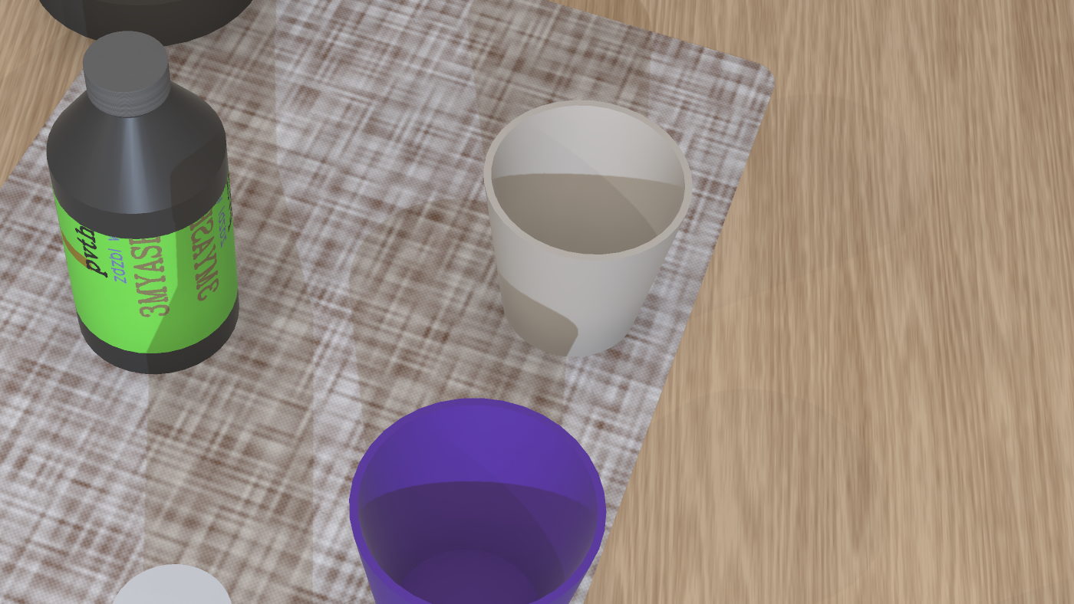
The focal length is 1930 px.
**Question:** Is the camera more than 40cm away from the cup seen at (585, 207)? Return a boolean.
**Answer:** True

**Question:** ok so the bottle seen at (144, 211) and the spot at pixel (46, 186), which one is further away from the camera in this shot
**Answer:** The spot at pixel (46, 186).

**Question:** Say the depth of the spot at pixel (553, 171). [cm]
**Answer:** Around 80.6cm.

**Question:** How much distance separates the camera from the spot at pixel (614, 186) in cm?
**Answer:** Around 80.9cm.

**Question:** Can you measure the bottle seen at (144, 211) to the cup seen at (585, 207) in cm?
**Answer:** Around 20.1cm.

